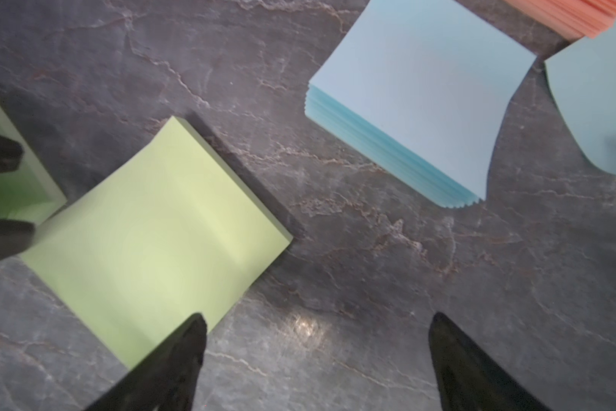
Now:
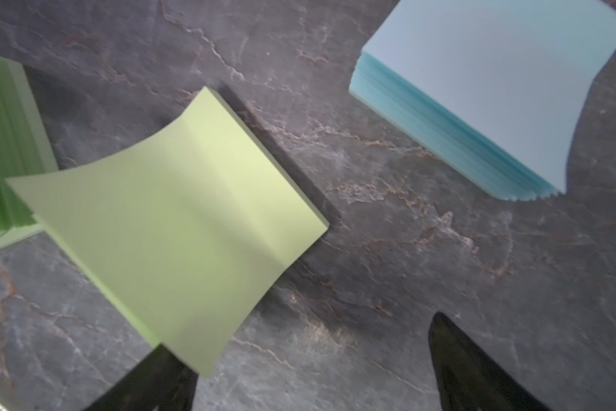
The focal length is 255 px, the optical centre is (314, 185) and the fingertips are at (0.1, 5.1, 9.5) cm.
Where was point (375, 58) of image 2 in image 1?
[321, 90]
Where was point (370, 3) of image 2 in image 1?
[321, 37]
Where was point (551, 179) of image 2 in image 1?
[474, 190]
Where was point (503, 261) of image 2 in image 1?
[449, 261]
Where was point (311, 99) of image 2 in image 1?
[272, 123]
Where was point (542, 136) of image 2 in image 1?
[468, 152]
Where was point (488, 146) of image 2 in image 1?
[422, 164]
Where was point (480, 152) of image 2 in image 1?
[417, 169]
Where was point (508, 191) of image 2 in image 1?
[444, 200]
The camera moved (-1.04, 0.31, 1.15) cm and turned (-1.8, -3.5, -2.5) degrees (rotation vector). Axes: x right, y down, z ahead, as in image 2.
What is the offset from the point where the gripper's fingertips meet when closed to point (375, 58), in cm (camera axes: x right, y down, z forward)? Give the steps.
Same point in image 1: (321, 90)
Lens distortion: small
Corrected for the turn = (321, 90) rotated by (1.8, 3.5, 2.5) degrees = (341, 81)
Parallax in x = 341 − 375 = -34 px
Pixels from centre = 341 − 314 = 27 px
Depth = (focal length × move right − pixels from centre × move ahead) / parallax = (255 × (-1.04) − 27 × 1.15) / (-34) = (-265.2 − 31.05) / (-34) = -296.25 / (-34) = 8.7 cm
Right of the camera ≈ 2.1 cm
Down from the camera ≈ -4.0 cm
From the fingertips = (right, down, depth) − fingertips = (2.1, -4.0, 8.7) − (0.1, 5.1, 9.5) = (2.0, -9.1, -0.8) cm
Between the fingers? no
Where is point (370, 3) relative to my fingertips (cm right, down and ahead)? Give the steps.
Same point in image 1: (321, 37)
Lens distortion: small
Corrected for the turn = (321, 37) rotated by (1.8, 3.5, 2.5) degrees = (344, 26)
Parallax in x = 344 − 370 = -26 px
Pixels from centre = 344 − 314 = 30 px
Depth = (focal length × move right − pixels from centre × move ahead) / parallax = (255 × (-1.04) − 30 × 1.15) / (-26) = (-265.2 − 34.5) / (-26) = -299.7 / (-26) = 11.5 cm
Right of the camera ≈ 2.5 cm
Down from the camera ≈ -7.6 cm
From the fingertips = (right, down, depth) − fingertips = (2.5, -7.6, 11.5) − (0.1, 5.1, 9.5) = (2.4, -12.7, 2.0) cm
Between the fingers? no
